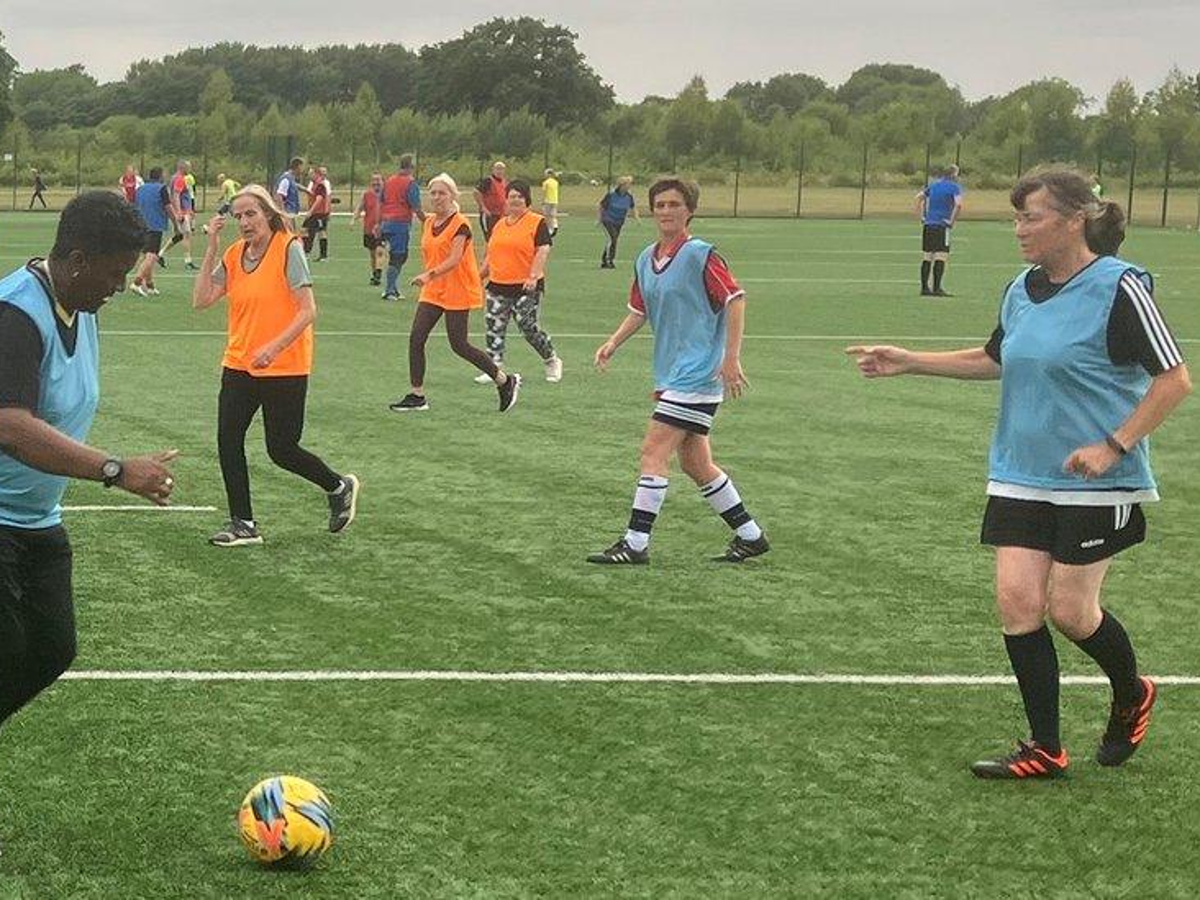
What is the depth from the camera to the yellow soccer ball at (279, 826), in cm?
556.6
